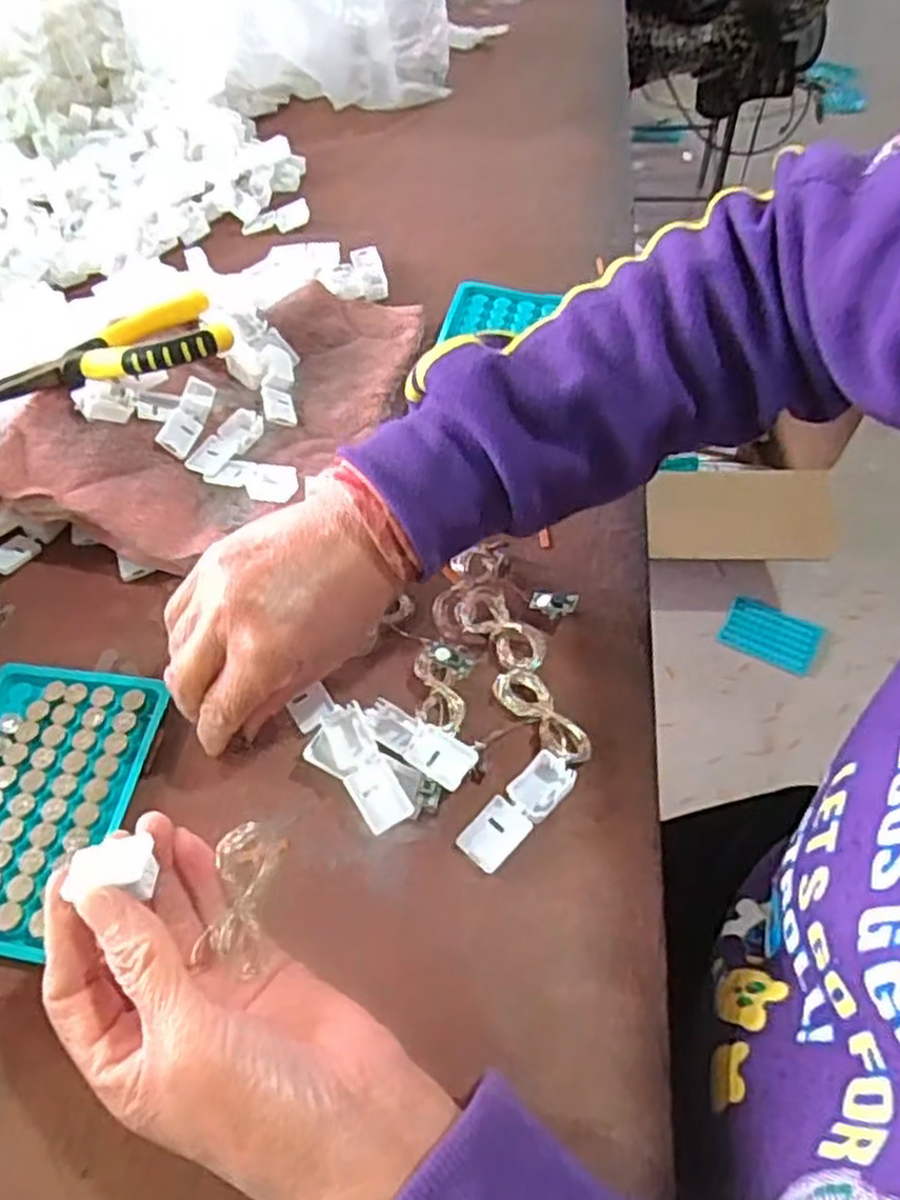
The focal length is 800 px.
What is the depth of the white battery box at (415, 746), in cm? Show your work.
Opposite edges: (366, 708), (471, 775)
Physical size ≈ 5.4 cm
Size in pixels = √((471 - 366)² + (775 - 708)²) = 125 px
Distance from the camera = focal length × physical size / size in pixels = 800 × 5.4 / 125 = 34.6 cm
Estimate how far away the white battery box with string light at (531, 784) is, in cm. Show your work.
Opposite edges: (536, 672), (488, 875)
Physical size ≈ 9.0 cm
Size in pixels = √((536 - 488)² + (875 - 672)²) = 209 px
Distance from the camera = focal length × physical size / size in pixels = 800 × 9.0 / 209 = 34.4 cm
